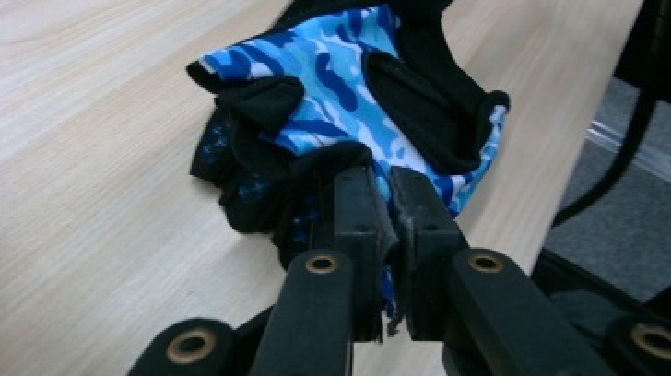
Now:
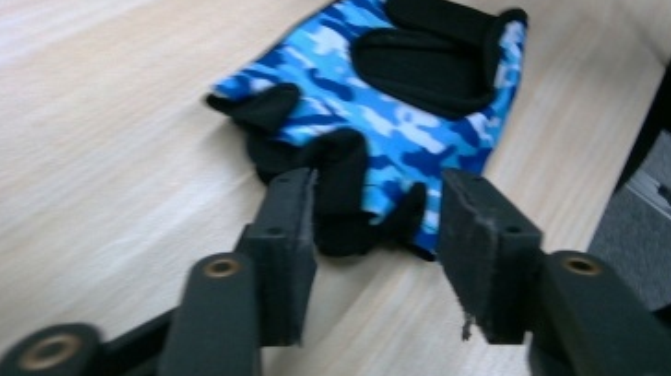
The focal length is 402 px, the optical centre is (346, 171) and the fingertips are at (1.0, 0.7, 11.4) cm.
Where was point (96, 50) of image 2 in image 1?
[97, 124]
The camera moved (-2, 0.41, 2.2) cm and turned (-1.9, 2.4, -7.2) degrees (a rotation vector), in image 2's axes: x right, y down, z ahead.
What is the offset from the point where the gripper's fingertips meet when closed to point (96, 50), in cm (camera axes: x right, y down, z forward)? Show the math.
Match in image 1: (97, 124)
Lens distortion: small
With the camera's turn undone = (97, 124) rotated by (1.9, -2.4, 7.2) degrees = (81, 76)
Parallax in y = 76 - 50 = 26 px
Pixels from centre = 76 - 171 = -95 px
Depth = (focal length · move down - pixels from centre · move ahead) / parallax = (402 · 0.41 - (-95) · 2.2) / 26 = (164.82 - (-209)) / 26 = 373.82 / 26 = 14.4 cm
Right of the camera ≈ -9.1 cm
Down from the camera ≈ -4.4 cm
Offset = (right, down, depth) - fingertips = (-9.1, -4.4, 14.4) - (1.0, 0.7, 11.4) = (-10.1, -5.1, 3.0) cm
Would closing now pinch that exact spot? no
